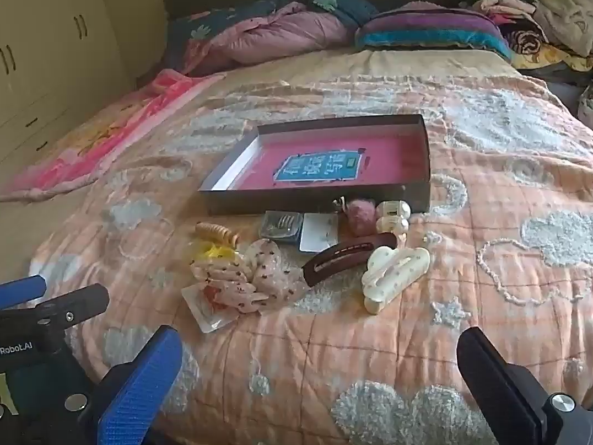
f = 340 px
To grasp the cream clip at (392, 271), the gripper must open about 4.4 cm.
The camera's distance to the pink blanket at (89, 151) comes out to 84.5 cm.
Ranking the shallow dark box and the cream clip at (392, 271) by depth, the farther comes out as the shallow dark box.
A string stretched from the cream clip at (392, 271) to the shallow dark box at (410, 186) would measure 10.9 cm.
